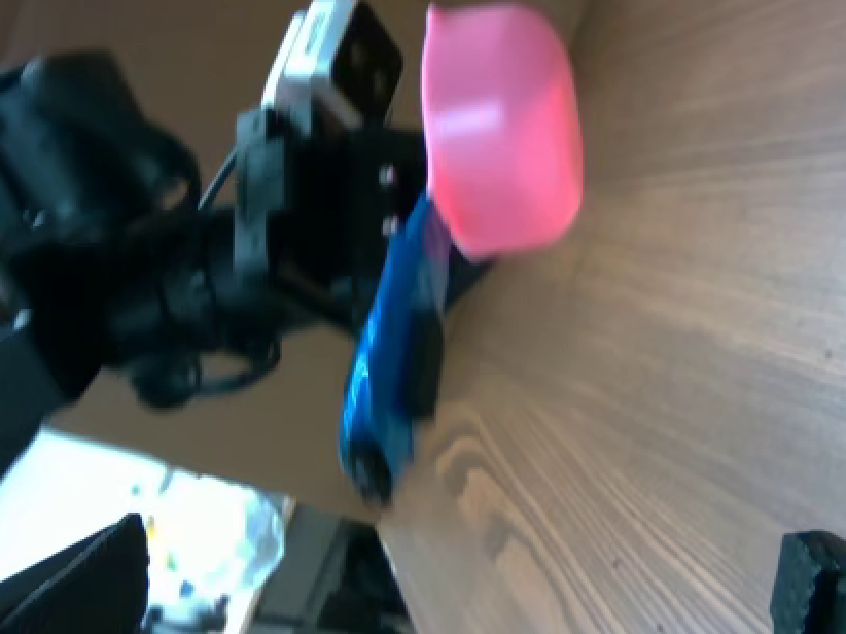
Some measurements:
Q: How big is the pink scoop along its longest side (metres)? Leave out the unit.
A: 0.069
